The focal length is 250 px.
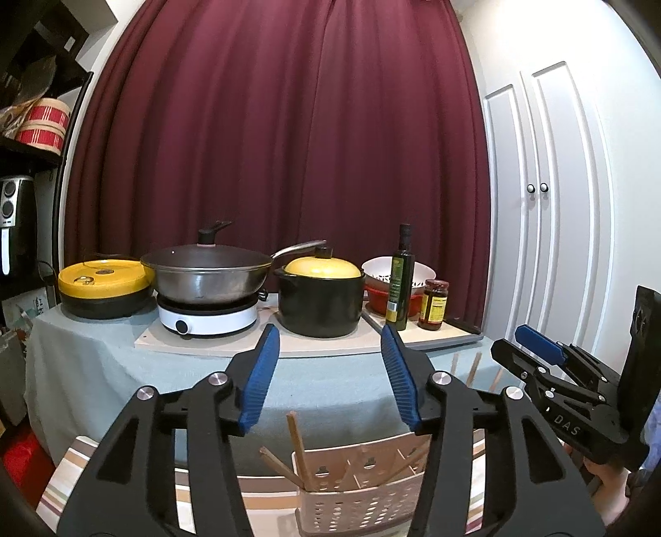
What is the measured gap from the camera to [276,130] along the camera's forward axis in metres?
0.845

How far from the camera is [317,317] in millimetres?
569

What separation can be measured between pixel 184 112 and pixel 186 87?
117mm

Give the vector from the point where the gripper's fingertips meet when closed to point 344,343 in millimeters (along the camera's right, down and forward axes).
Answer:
(32, 139, 430)

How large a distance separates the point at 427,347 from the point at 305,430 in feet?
1.086

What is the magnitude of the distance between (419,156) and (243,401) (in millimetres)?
1071

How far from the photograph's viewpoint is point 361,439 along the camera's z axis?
43.1cm

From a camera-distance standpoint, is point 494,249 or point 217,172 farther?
point 494,249

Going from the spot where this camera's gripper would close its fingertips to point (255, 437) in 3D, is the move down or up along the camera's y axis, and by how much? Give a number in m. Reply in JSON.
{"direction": "down", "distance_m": 0.276}

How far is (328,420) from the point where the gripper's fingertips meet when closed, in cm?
37.5

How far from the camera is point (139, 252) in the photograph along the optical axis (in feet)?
2.489

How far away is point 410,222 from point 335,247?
0.322m

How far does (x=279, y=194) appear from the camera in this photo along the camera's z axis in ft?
2.991

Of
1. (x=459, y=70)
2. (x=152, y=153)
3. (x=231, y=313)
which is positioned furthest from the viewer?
(x=459, y=70)

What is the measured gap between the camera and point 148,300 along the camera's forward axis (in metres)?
0.559

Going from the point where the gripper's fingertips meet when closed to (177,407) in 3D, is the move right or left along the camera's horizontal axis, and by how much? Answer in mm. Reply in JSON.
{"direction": "left", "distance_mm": 50}

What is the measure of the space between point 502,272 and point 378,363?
0.795 meters

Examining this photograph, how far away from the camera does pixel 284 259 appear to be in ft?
2.356

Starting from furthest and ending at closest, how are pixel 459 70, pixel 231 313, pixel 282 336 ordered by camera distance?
pixel 459 70 > pixel 282 336 > pixel 231 313

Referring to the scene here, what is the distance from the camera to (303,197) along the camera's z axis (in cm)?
88.4

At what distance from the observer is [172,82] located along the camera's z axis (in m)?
0.653

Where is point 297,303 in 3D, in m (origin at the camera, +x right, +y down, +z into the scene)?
(-0.075, 0.082, 0.573)

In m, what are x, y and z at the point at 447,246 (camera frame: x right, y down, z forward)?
(0.479, -0.086, 0.968)

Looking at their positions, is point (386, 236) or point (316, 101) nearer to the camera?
point (316, 101)

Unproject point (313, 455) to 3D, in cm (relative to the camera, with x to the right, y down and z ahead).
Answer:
(-1.8, 19.8, 21.4)

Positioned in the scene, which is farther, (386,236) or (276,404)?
(386,236)

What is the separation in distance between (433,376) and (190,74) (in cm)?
115.1
